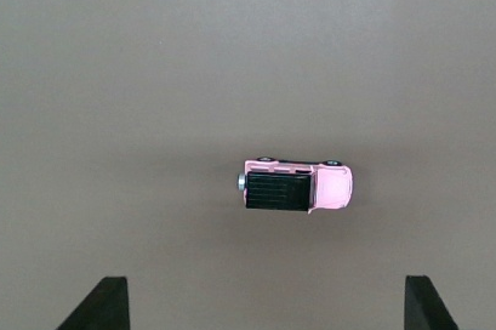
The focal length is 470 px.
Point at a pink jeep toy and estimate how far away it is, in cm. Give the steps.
Pixel: (273, 185)
Opposite edges: (238, 181), (350, 187)
Size in pixels = sqrt((350 - 238)^2 + (187 - 181)^2) = 112 px
Actual size: about 12.8 cm
Distance = focal length * actual size / size in pixels = 470 * 12.8 / 112 = 53.7 cm
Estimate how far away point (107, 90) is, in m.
0.555
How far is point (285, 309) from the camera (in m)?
0.590
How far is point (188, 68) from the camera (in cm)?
55.3
